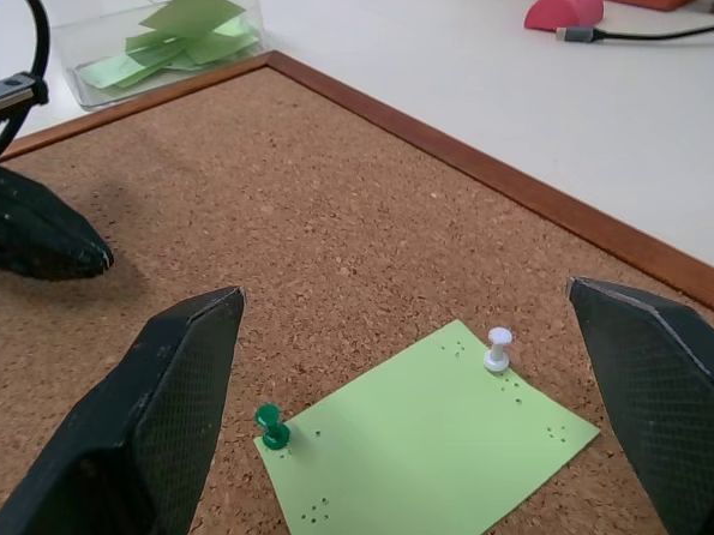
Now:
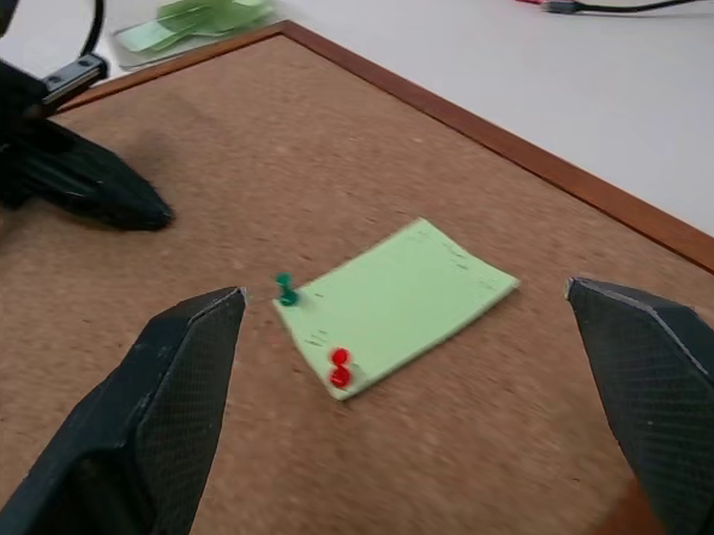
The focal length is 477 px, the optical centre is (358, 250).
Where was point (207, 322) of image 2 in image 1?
on the gripper
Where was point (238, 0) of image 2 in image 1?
[217, 30]
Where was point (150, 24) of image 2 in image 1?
[118, 57]
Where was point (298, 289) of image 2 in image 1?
[288, 421]
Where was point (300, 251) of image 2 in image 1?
[291, 357]
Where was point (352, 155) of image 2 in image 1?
[355, 216]
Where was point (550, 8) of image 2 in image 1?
[567, 37]
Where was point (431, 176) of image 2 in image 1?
[457, 246]
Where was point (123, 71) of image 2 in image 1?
[83, 111]
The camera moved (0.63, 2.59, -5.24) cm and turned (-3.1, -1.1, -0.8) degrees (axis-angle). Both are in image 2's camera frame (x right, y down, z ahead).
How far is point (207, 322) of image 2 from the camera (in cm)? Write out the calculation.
Same point in image 1: it moves with the camera, so can't triangulate
Depth ≈ 8.2 cm
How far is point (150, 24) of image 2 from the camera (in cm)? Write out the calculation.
Same point in image 1: (118, 57)
Lens distortion: small
Without the rotation = (118, 57) rotated by (3.1, 1.1, 0.8) degrees = (127, 25)
Disparity in x = 127 − 150 = -23 px
Pixels from centre = 127 − 358 = -231 px
Depth = (focal length × move right − pixels from centre × move ahead) ÷ disparity = (477 × 0.63 − (-231) × (-5.24)) ÷ (-23) = (300.51 − 1210.44) ÷ (-23) = -909.93 ÷ (-23) = 39.6 cm
